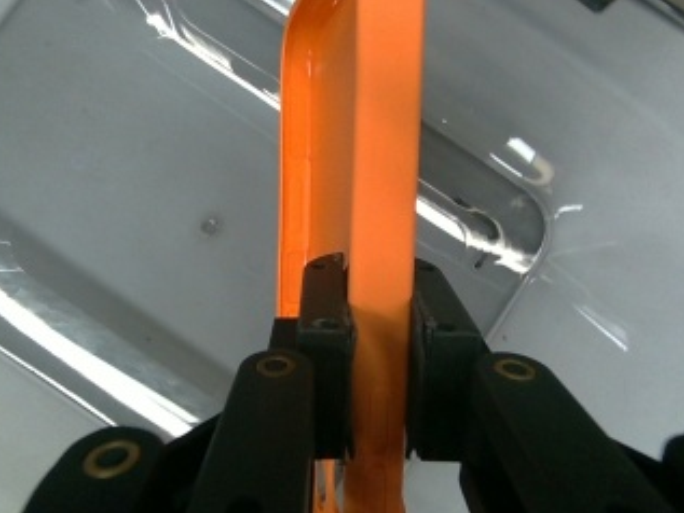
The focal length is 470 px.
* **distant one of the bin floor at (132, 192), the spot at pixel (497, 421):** the bin floor at (132, 192)
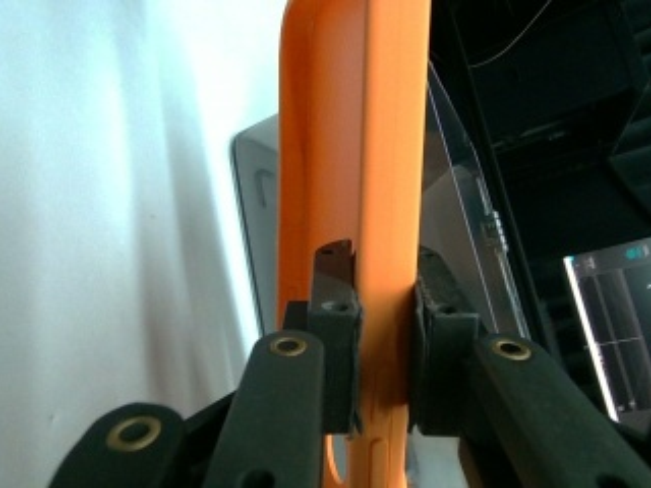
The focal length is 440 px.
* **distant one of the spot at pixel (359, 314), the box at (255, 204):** the box at (255, 204)
